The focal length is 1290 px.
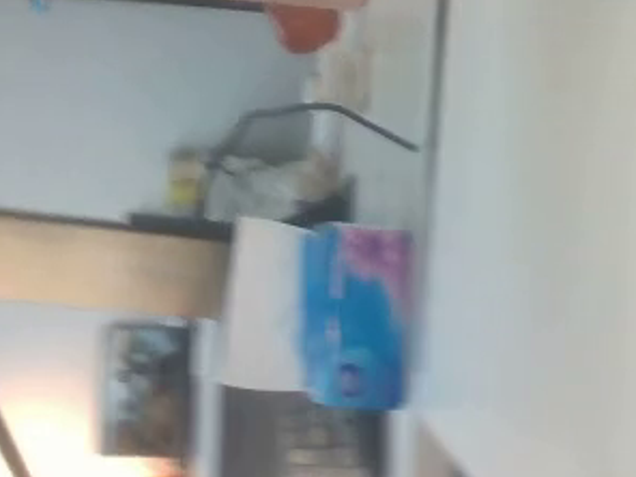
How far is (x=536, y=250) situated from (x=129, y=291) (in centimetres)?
67.3

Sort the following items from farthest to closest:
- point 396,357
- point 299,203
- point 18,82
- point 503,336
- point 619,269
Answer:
point 18,82
point 299,203
point 396,357
point 503,336
point 619,269

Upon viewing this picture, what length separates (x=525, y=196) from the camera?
2.283 ft

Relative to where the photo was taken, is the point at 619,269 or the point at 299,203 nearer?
the point at 619,269

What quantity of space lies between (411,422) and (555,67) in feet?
1.246

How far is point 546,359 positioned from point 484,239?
0.137 m

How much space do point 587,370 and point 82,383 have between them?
3067 millimetres

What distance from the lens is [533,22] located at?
692 mm

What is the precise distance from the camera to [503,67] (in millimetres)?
745

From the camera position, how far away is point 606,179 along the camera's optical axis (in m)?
0.575

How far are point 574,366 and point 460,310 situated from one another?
8.53 inches

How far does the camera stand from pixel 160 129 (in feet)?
11.387

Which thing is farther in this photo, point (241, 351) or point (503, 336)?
point (241, 351)

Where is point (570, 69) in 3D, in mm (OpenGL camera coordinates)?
(124, 83, -631)

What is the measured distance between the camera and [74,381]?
354.4 cm

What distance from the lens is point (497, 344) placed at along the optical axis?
73.8 centimetres

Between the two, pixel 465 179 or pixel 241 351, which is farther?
pixel 241 351

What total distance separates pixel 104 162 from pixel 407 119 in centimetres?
254.0

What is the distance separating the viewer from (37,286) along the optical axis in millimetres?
1277

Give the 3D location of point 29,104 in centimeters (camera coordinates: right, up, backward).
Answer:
(-74.6, 34.9, -339.0)

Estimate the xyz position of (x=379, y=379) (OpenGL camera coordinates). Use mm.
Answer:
(44, -102, -941)

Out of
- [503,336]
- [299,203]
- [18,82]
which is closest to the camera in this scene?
[503,336]

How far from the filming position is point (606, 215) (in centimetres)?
57.3
